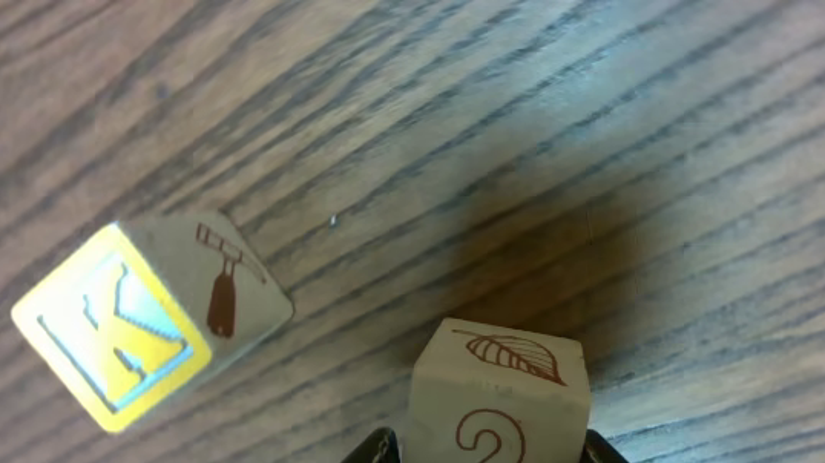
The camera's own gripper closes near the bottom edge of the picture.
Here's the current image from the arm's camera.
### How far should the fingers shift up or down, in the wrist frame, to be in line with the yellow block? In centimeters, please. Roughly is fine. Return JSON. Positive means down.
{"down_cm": -3}

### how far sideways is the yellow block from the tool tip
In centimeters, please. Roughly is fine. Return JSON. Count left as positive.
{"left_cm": 7}

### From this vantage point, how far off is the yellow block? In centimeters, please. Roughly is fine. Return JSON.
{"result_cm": 9}

